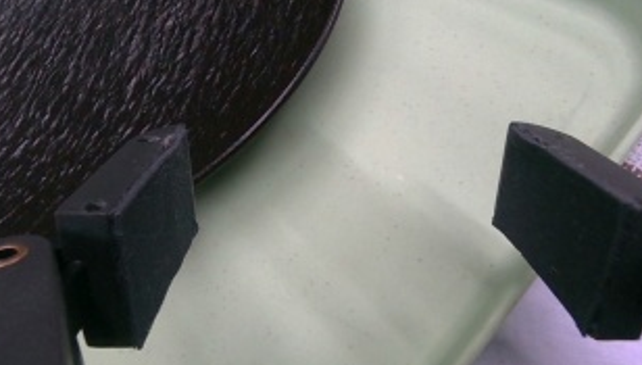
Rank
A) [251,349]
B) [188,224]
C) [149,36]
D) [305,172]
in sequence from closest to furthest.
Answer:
1. [188,224]
2. [251,349]
3. [305,172]
4. [149,36]

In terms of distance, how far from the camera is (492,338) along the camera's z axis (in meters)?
0.11

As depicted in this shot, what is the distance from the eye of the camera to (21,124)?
176 mm

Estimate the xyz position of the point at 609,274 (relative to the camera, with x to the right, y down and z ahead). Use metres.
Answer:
(0.046, 0.015, 0.074)

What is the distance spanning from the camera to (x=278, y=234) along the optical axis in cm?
13.8

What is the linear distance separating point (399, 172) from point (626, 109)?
0.07 metres

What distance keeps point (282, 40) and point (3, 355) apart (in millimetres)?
130

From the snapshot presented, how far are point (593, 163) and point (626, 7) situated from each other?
0.290 ft

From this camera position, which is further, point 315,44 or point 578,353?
point 315,44

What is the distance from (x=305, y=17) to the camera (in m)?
0.16

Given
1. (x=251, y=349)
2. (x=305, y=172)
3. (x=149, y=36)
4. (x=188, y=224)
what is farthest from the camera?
(x=149, y=36)

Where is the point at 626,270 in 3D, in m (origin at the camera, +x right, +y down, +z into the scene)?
(0.049, 0.014, 0.073)

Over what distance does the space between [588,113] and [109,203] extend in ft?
0.43

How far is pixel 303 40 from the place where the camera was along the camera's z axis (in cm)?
15.2

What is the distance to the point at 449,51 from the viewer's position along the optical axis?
154 millimetres

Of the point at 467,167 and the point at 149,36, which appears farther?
the point at 149,36

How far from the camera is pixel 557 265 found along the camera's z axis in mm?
85

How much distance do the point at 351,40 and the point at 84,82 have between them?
0.11 m

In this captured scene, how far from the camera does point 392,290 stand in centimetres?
12.3

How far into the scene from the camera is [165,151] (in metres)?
0.09

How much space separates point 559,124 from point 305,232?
0.267 feet

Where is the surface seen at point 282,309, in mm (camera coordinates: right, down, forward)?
(-11, 35, 127)

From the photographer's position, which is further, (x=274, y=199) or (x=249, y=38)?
(x=249, y=38)
